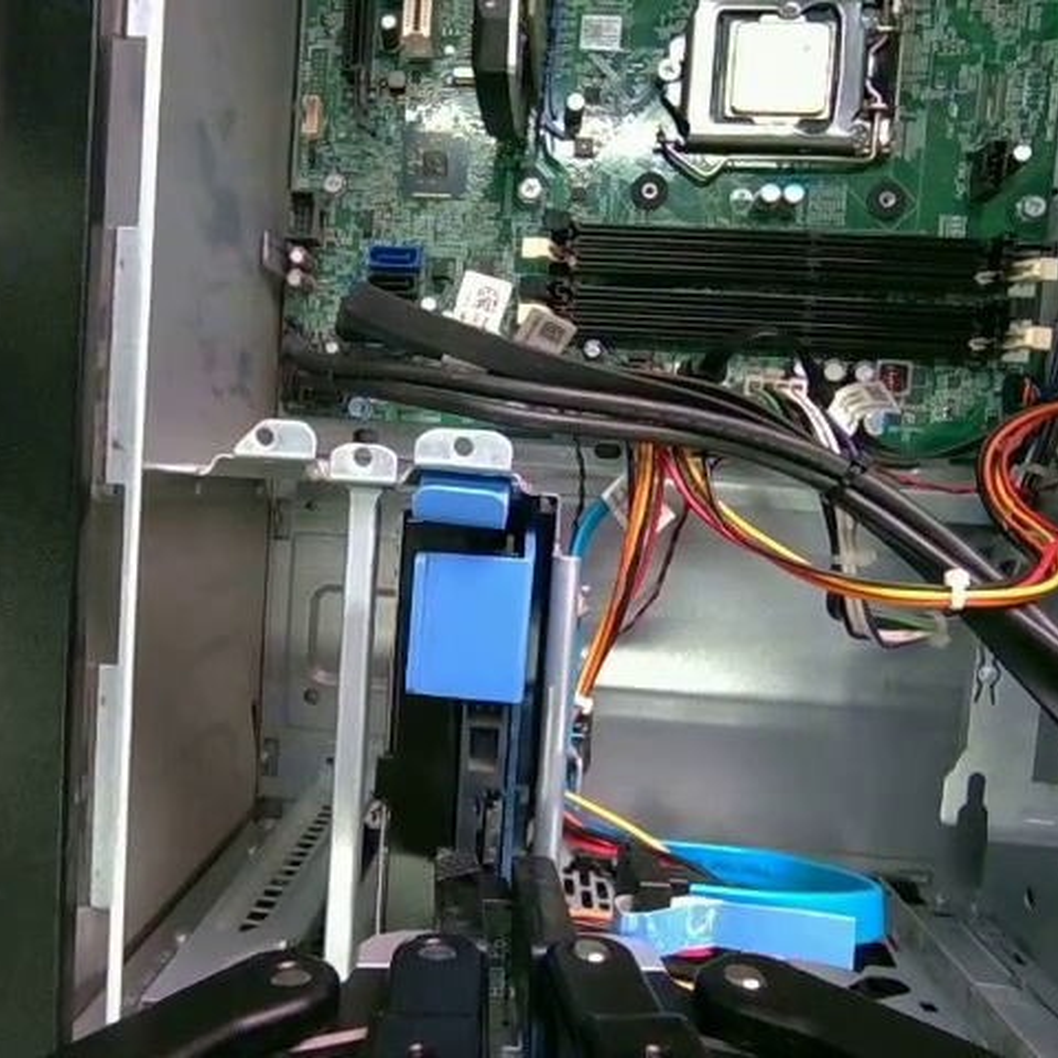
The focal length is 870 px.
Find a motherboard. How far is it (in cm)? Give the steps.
Pixel: (761, 188)
Edges: (291, 184), (1050, 230)
Size in pixels = √((1050 - 291)² + (230 - 184)²) = 760 px
True size ≈ 24.7 cm
Depth = focal length × true size / size in pixels = 870 × 24.7 / 760 = 28.3 cm
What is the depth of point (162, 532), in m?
0.223
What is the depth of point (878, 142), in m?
0.276
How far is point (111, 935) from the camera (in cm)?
15.7
